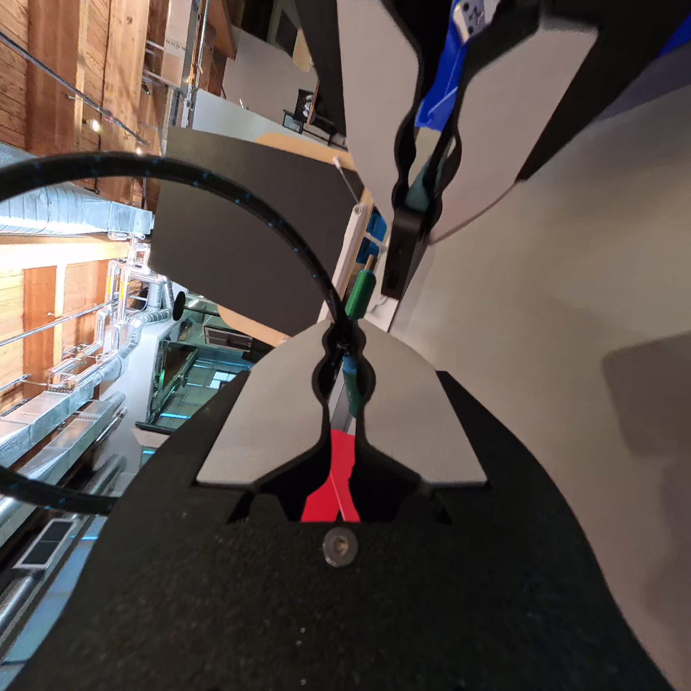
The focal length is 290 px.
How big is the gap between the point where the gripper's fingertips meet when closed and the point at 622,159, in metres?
0.268

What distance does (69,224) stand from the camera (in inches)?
99.99

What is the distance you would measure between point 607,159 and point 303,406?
12.66 inches

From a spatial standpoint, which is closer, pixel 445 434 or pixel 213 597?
pixel 213 597

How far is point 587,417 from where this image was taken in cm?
20.8

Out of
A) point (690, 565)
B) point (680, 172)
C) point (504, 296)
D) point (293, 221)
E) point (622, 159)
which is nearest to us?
point (690, 565)

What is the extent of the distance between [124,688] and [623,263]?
0.996ft

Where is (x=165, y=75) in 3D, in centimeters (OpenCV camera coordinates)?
(-252.4, -378.1, 405.3)

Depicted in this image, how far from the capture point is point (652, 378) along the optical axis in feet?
0.592

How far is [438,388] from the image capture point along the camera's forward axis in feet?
0.289

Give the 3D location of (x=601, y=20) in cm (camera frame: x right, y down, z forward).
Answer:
(5.7, -7.2, 6.5)

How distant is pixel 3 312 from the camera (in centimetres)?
314.0

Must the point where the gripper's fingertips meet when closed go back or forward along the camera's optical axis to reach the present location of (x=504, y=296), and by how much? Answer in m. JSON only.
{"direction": "forward", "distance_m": 0.161}

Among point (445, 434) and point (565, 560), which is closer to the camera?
point (565, 560)

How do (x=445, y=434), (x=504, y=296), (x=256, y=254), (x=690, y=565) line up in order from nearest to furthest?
(x=445, y=434) < (x=690, y=565) < (x=504, y=296) < (x=256, y=254)

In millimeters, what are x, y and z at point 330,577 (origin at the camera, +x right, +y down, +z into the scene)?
(-2, 36, 45)

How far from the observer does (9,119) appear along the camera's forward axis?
8.942 feet

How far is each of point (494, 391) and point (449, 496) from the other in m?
0.263

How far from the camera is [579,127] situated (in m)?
0.082

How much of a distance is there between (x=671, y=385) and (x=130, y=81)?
594.6 cm

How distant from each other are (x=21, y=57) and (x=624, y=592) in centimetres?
493.0

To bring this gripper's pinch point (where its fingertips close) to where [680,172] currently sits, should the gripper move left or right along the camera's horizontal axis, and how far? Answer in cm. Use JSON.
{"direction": "right", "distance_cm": 22.1}

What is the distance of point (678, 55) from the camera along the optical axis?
206 mm

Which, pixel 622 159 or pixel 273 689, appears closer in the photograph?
pixel 273 689

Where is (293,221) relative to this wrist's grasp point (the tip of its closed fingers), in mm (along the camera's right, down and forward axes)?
(-84, -196, 337)

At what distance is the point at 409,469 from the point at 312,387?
3.7 centimetres

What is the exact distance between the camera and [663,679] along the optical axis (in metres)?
0.040
